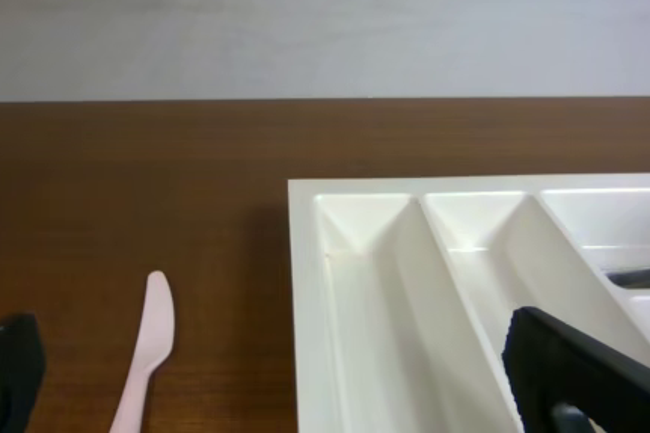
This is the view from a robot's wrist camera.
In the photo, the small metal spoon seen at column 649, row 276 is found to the right of the gripper.
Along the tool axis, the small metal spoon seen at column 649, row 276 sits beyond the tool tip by 203 millimeters.
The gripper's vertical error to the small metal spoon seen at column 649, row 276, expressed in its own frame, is 152 millimeters down.
